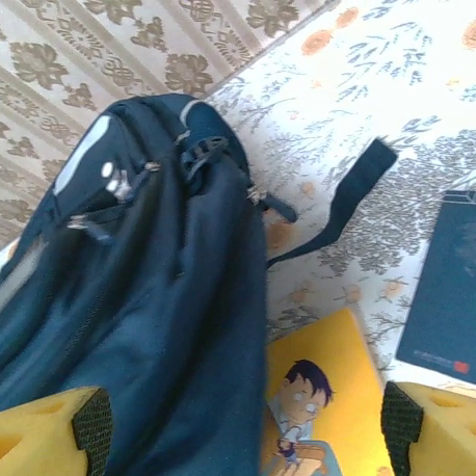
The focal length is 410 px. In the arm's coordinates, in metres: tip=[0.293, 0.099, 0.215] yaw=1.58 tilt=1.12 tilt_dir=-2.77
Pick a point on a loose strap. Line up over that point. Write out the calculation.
Loose strap: pixel (343, 203)
Where the gripper would land: (451, 459)
Error right in the picture ≈ -0.032 m
Error up in the picture ≈ 0.199 m
Picture right, in the arm's axes = (cos(yaw), sin(yaw)) = (cos(1.58), sin(1.58)) = (-0.009, 1.000)
Picture up, in the arm's axes = (-sin(yaw), cos(yaw)) = (-1.000, -0.009)
Move = error right × picture right + error up × picture up = -0.032 × (-0.009, 1.000) + 0.199 × (-1.000, -0.009) = (-0.199, -0.034) m
New position = tip + move = (0.293, 0.099) + (-0.199, -0.034) = (0.094, 0.065) m
Length of the move = √((-0.199)² + (-0.034)²) = 0.202 m
Lined up before moving (within 0.02 m)? 0.202 ≥ 0.02, so no
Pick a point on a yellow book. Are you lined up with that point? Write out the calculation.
Yellow book: pixel (321, 415)
Where the gripper would land: (451, 459)
Error right in the picture ≈ -0.070 m
Error up in the picture ≈ 0.031 m
Picture right, in the arm's axes = (cos(yaw), sin(yaw)) = (cos(1.58), sin(1.58)) = (-0.009, 1.000)
Picture up, in the arm's axes = (-sin(yaw), cos(yaw)) = (-1.000, -0.009)
Move = error right × picture right + error up × picture up = -0.070 × (-0.009, 1.000) + 0.031 × (-1.000, -0.009) = (-0.030, -0.070) m
New position = tip + move = (0.293, 0.099) + (-0.030, -0.070) = (0.263, 0.029) m
Length of the move = √((-0.030)² + (-0.070)²) = 0.076 m
Lined up (within 0.02 m)? 0.076 ≥ 0.02, so no
